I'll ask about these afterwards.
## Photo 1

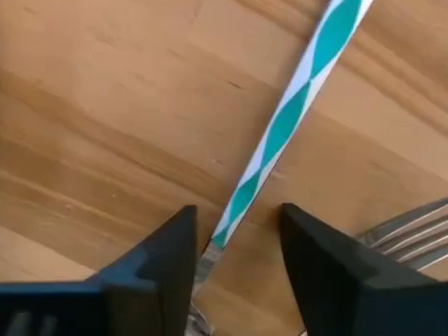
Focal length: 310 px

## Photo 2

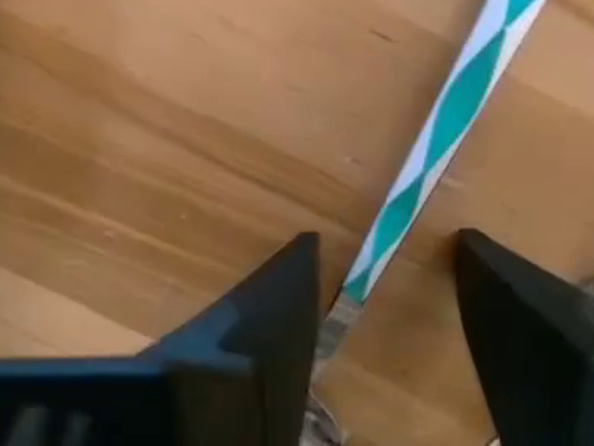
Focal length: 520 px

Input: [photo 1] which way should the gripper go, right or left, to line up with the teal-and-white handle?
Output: right
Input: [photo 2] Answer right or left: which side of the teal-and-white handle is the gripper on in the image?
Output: left
